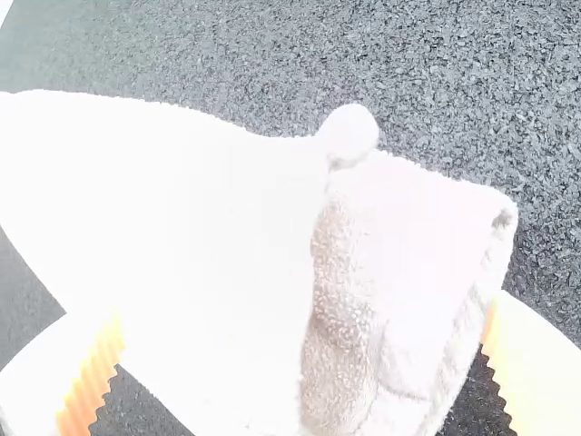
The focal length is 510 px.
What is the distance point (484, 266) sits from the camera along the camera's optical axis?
0.108 meters

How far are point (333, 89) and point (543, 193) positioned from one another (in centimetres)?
7.6

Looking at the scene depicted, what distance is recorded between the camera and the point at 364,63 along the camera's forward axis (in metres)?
0.150

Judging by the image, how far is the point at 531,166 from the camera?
0.371 ft

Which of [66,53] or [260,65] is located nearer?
[260,65]

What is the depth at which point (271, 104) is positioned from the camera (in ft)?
0.558

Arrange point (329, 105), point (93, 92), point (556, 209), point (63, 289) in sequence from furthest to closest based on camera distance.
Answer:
point (93, 92) > point (63, 289) > point (329, 105) > point (556, 209)

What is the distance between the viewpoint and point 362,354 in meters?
0.116

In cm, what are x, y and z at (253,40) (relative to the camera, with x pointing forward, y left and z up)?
(18.3, 1.7, 7.3)

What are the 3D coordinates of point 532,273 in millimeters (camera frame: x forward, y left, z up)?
(109, -57, -11)

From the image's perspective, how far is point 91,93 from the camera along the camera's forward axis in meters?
0.260

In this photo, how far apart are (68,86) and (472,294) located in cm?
28.2

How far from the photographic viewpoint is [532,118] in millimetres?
115

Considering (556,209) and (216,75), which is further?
(216,75)

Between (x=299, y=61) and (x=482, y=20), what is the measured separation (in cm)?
6.7

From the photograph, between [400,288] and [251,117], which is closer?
[400,288]

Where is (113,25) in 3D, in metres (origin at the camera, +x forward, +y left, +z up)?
(0.265, 0.112, 0.124)

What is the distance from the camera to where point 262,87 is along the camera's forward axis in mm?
174

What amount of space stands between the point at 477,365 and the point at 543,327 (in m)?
0.023

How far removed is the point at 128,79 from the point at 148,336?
0.136m

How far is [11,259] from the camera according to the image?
298 millimetres

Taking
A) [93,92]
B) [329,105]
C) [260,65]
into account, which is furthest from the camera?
[93,92]

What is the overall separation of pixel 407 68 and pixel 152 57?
14.0 centimetres
